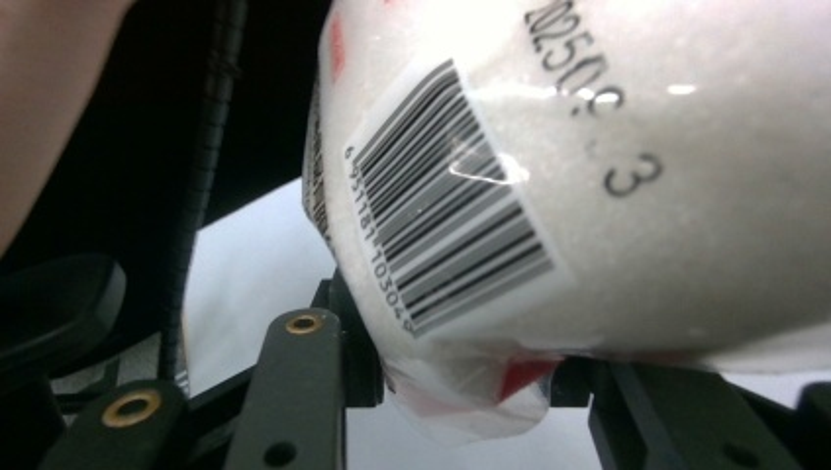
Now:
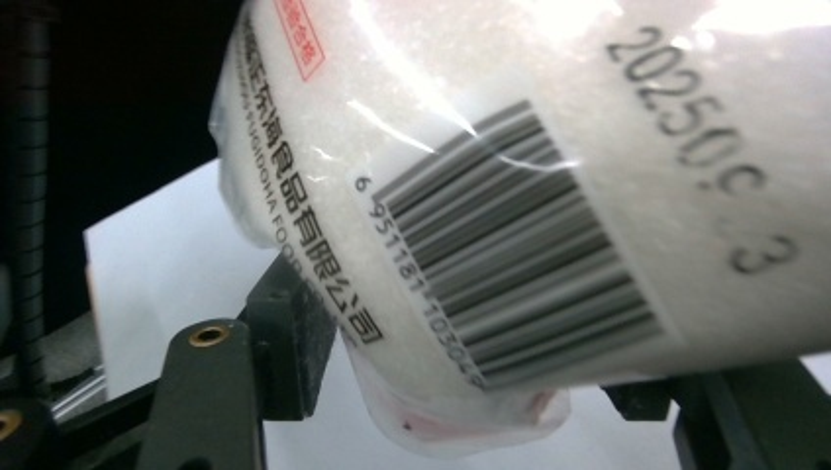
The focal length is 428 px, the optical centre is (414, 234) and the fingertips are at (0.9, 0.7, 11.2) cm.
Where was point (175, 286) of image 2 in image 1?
[253, 295]
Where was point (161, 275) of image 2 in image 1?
[242, 281]
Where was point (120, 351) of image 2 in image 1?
[201, 357]
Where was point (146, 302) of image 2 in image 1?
[227, 309]
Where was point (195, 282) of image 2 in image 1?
[268, 287]
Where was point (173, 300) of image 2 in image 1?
[250, 304]
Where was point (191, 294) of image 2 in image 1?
[265, 298]
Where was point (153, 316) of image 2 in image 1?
[233, 321]
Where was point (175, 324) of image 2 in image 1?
[254, 325]
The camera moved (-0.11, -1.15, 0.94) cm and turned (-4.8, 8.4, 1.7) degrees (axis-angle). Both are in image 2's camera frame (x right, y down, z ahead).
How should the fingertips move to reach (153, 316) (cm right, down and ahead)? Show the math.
In image 1: (233, 321)
Lens distortion: small
Corrected for the turn = (233, 321) rotated by (4.8, -8.4, -1.7) degrees = (159, 296)
Shift in y = 296 - 316 = -20 px
Pixels from centre = 296 - 234 = 62 px
Depth = (focal length * move down - pixels from centre * move ahead) / shift = (428 * (-1.15) - 62 * 0.94) / (-20) = (-492.2 - 58.28) / (-20) = -550.48 / (-20) = 27.5 cm
Right of the camera = (x - centre x) * depth / focal length = (153 - 414) * 27.5 / 428 = -16.8 cm
Down from the camera = (y - centre y) * depth / focal length = (316 - 234) * 27.5 / 428 = 5.3 cm
From the fingertips = (right, down, depth) - fingertips = (-16.8, 5.3, 27.5) - (0.9, 0.7, 11.2) = (-17.7, 4.6, 16.3) cm
Between the fingers? no
